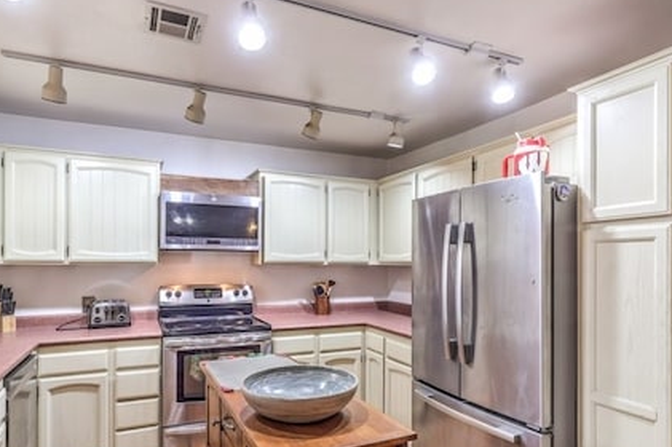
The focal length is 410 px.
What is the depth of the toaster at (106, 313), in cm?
309.4
